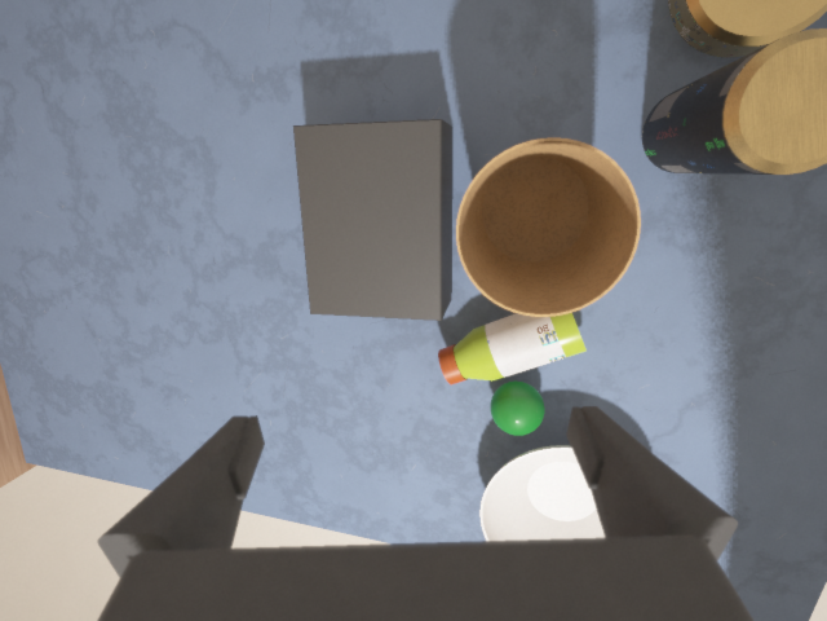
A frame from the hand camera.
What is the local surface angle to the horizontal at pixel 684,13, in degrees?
roughly 89 deg
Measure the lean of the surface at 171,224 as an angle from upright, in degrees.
roughly 90 deg
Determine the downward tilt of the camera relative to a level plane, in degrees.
roughly 69 deg
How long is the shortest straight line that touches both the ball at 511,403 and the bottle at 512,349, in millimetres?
roughly 9 millimetres
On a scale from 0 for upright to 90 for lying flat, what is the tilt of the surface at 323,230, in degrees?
roughly 90 deg
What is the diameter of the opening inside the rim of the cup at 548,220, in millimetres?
roughly 82 millimetres
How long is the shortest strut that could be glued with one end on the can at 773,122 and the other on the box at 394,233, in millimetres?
roughly 129 millimetres
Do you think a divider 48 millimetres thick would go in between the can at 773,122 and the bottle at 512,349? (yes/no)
yes
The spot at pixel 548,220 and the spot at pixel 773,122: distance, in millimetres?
roughly 155 millimetres
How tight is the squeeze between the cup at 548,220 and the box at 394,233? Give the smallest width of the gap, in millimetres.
roughly 19 millimetres
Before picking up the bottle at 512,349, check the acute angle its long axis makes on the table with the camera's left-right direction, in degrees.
roughly 25 deg
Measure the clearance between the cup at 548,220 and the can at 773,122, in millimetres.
roughly 38 millimetres
